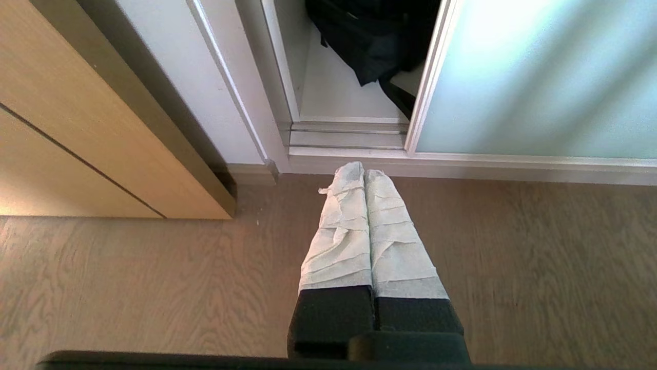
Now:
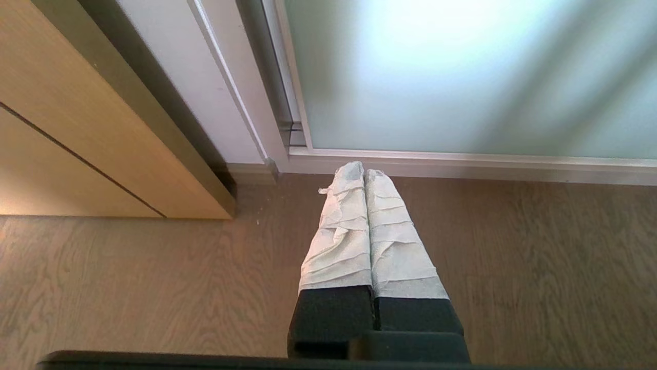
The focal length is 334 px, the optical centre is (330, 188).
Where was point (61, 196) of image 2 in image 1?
[62, 196]
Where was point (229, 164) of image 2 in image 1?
[229, 165]
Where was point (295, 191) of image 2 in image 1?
[295, 192]
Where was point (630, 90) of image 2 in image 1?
[629, 90]
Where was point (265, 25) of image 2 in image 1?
[265, 26]
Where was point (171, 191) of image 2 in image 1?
[171, 192]
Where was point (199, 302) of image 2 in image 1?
[200, 303]
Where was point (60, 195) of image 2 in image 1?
[61, 195]
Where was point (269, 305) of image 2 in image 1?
[269, 305]
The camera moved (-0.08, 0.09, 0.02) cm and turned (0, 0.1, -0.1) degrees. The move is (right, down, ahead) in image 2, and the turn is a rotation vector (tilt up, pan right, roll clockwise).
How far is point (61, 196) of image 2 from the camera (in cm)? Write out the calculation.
Match in image 1: (62, 196)
Lens distortion: small
Without the rotation = (62, 196) rotated by (0, -0.1, 0.1) degrees = (61, 196)
Disparity in x = 61 - 61 = 0 px, too small to triangulate
Depth ≈ 68.2 cm
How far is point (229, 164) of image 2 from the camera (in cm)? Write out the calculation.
Match in image 1: (229, 165)
Lens distortion: small
Without the rotation = (229, 165) rotated by (0, -0.1, 0.1) degrees = (228, 165)
Disparity in x = 228 - 229 = -1 px, too small to triangulate
Depth ≈ 74.9 cm
